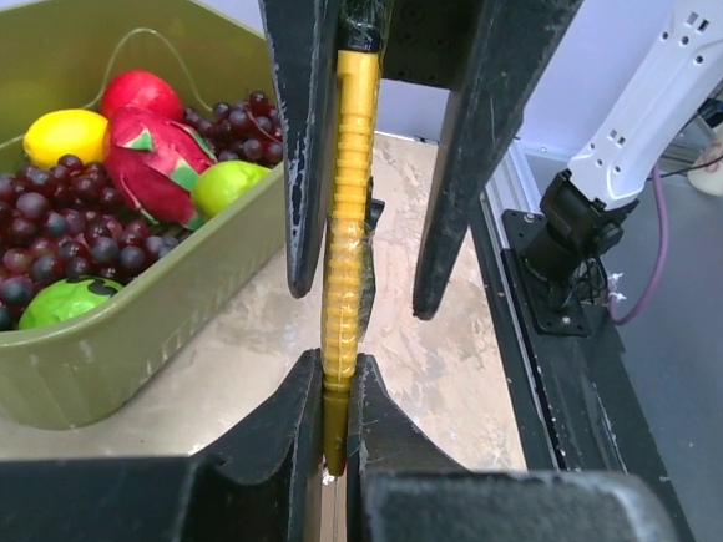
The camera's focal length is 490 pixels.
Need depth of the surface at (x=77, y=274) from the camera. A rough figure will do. Roughly 361 mm.
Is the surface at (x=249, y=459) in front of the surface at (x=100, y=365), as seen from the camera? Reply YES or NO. YES.
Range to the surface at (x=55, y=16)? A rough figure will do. Roughly 438 mm.
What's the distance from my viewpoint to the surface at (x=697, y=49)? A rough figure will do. Roughly 368 mm.
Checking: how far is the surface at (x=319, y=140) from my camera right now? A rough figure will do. Roughly 110 mm.
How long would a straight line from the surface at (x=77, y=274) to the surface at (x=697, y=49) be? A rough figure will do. Roughly 498 mm.
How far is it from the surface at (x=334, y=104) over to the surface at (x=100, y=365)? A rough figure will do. Roughly 255 mm.
